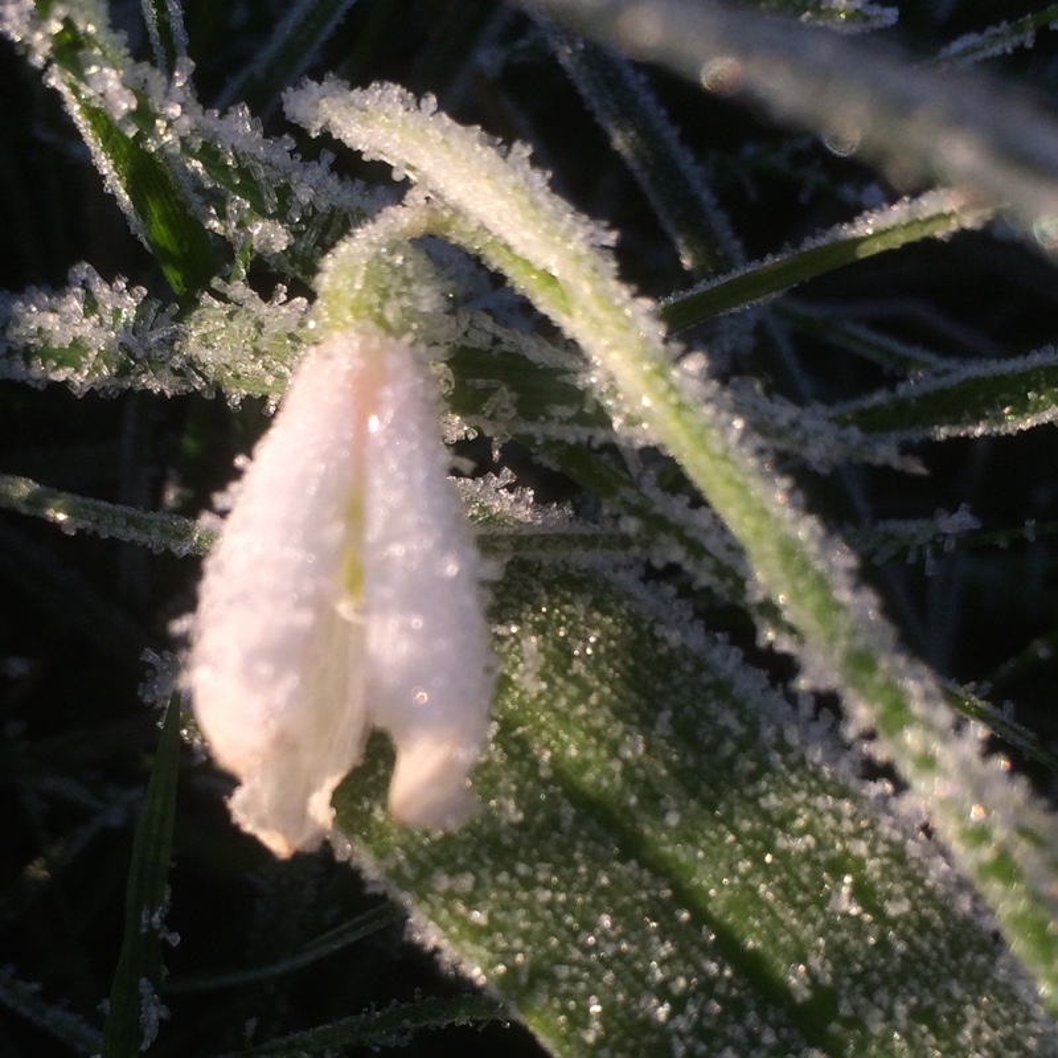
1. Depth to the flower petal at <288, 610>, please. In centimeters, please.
Estimated at 6 cm.
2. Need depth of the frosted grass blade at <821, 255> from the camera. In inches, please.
It's roughly 3 in from the lens.
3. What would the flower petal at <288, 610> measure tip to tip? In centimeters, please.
About 2 cm, I think.
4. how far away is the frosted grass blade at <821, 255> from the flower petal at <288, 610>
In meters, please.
Straight line: 0.03 m.
